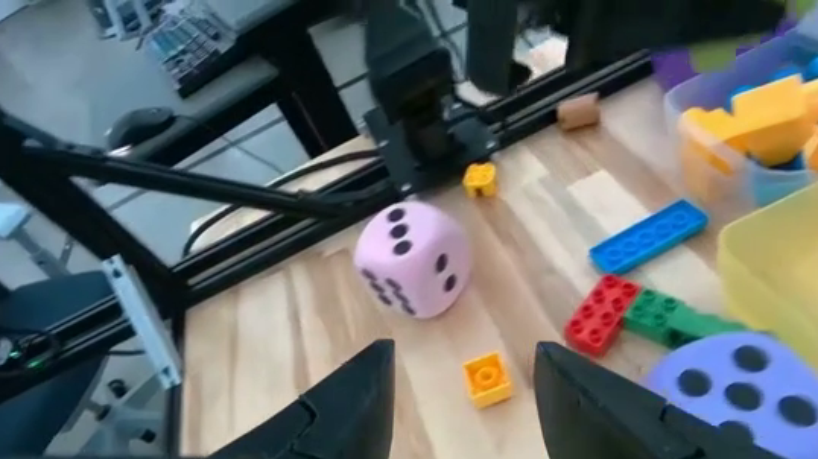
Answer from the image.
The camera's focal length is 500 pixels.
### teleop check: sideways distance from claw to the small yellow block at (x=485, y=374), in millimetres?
Right: 39 millimetres.

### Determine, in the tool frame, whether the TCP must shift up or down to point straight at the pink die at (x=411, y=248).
Down.

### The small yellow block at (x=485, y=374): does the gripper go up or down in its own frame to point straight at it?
Down.

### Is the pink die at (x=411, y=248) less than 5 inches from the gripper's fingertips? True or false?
False.

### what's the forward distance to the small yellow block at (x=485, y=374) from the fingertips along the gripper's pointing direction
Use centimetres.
24.0 centimetres.

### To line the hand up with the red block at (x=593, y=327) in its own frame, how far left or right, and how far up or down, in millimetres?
Right: 120 millimetres, down: 113 millimetres.

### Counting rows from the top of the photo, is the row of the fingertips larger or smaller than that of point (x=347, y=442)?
Smaller.

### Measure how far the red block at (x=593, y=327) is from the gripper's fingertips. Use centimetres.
29.3 centimetres.

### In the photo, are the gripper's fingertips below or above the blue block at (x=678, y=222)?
Below.

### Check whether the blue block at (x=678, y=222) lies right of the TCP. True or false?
True.

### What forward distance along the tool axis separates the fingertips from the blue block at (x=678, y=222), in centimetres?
31.3 centimetres.

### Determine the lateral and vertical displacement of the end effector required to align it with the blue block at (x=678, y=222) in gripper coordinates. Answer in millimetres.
Right: 207 millimetres, down: 49 millimetres.

